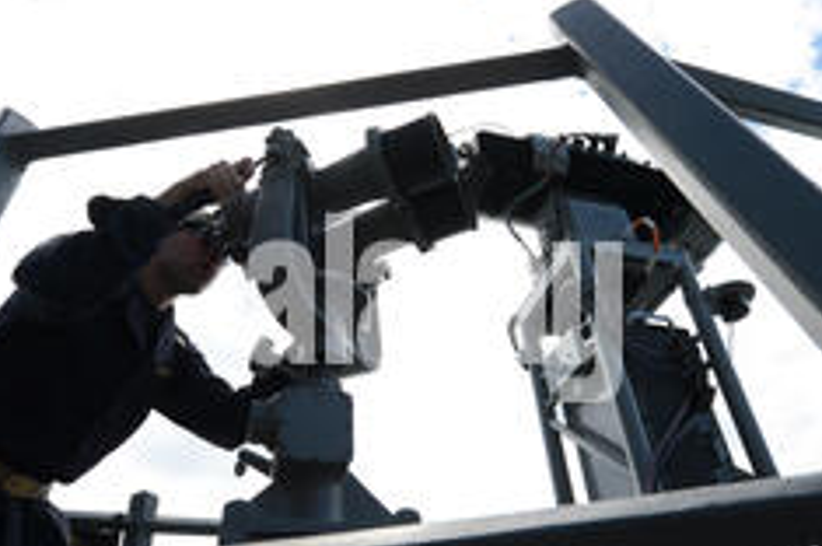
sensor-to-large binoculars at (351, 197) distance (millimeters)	1664
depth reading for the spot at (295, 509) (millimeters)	1163
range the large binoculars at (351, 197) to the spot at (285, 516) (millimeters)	695
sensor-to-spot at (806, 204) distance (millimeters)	879
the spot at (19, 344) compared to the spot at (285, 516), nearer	spot at (285, 516)
